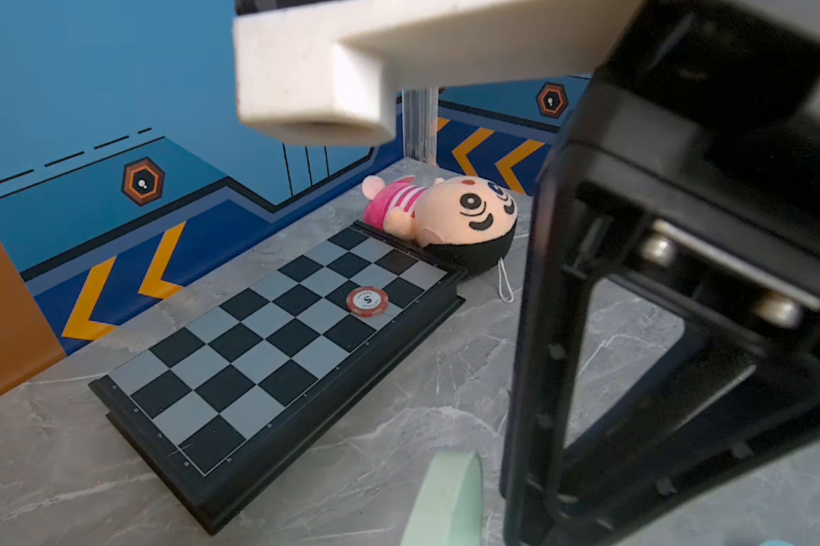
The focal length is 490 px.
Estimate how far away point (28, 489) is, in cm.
37.2
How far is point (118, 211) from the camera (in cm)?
50.0
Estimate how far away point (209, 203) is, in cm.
58.2
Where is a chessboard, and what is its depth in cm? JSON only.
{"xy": [230, 396], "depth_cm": 38.7}
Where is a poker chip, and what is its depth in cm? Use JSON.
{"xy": [366, 302], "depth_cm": 46.5}
